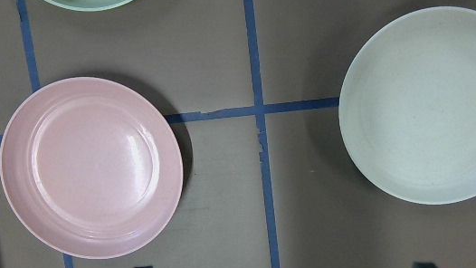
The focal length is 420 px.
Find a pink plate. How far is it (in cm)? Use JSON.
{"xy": [91, 164], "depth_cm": 47.6}
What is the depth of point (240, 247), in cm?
48.6
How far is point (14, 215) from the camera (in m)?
0.495
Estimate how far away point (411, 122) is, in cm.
44.8
